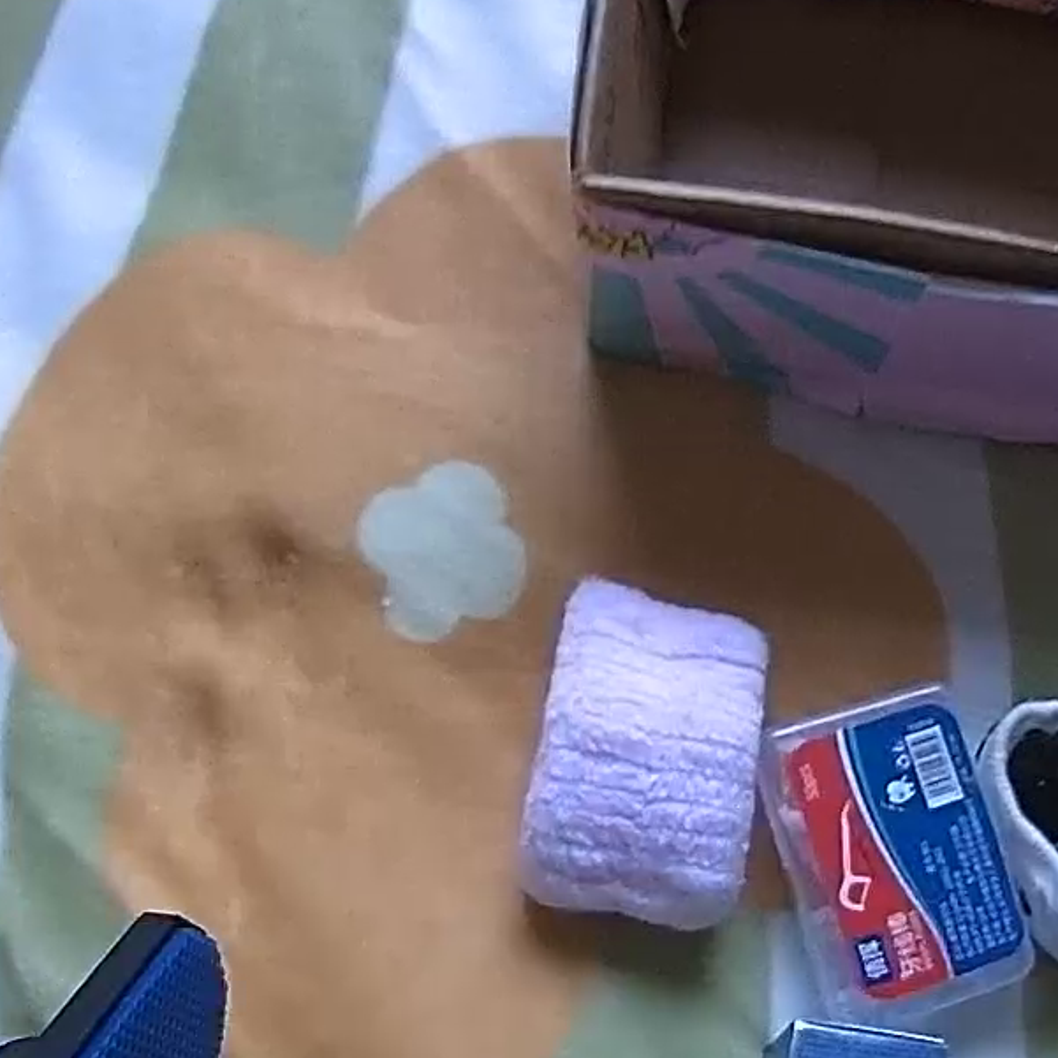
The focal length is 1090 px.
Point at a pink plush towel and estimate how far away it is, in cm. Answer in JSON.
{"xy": [648, 756], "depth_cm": 24.4}
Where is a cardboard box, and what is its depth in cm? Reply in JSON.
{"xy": [970, 120], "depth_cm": 34.3}
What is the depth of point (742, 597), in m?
0.296
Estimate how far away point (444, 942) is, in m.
0.252
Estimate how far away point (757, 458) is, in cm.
31.4
